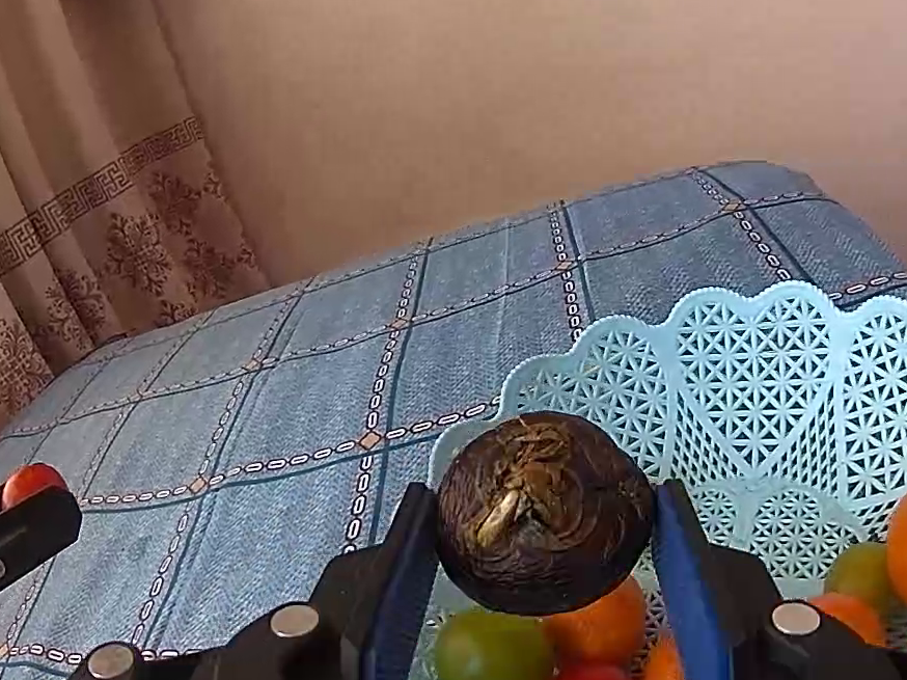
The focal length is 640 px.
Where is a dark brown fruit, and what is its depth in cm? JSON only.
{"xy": [548, 514], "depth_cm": 10.6}
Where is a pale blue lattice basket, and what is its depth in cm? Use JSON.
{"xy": [796, 416], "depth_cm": 24.6}
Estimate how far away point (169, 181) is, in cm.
104.2
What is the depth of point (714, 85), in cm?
109.8
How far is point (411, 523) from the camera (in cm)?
10.8
